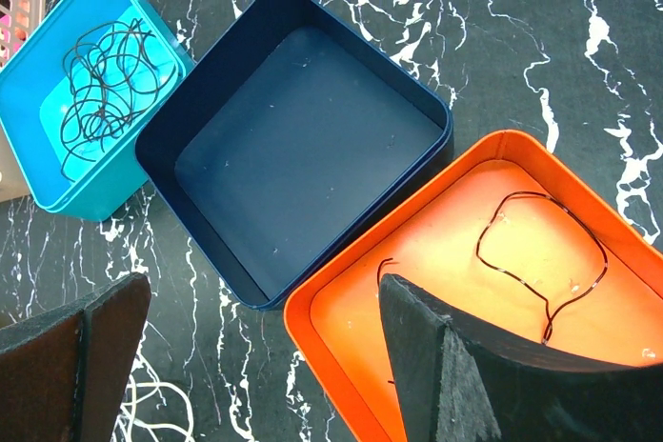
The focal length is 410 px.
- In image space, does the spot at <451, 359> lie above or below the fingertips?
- below
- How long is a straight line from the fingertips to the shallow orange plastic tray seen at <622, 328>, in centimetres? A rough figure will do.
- 23 cm
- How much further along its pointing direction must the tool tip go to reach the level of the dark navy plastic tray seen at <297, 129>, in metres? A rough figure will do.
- 0.20 m
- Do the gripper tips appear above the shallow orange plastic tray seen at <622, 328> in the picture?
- yes
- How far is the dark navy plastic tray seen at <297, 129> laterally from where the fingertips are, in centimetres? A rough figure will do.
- right 2 cm
